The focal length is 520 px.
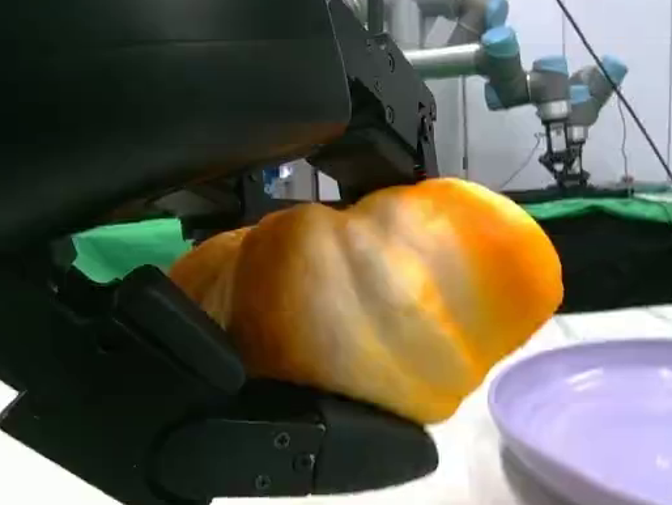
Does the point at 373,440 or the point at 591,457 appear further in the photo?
the point at 591,457

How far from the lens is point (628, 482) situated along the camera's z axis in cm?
18.8

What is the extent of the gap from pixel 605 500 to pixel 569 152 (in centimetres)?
118.4

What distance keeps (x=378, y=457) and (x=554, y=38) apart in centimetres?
203.6

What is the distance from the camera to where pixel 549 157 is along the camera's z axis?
1202 mm

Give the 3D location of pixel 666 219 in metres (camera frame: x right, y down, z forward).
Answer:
(0.481, -0.049, 0.726)

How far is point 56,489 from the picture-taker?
0.724 feet

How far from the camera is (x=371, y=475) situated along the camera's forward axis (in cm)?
9.9

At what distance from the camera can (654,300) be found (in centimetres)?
74.1

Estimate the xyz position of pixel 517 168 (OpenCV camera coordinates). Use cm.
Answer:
(66.1, -30.9, 186.3)

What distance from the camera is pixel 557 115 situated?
1.17m

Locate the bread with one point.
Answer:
(379, 289)

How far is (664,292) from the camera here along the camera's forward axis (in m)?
0.74

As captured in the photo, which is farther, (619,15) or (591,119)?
(619,15)

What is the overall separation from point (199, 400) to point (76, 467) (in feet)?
0.07

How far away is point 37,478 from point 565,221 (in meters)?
0.71

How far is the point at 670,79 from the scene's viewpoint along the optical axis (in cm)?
183.5

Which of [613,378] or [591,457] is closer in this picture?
[591,457]
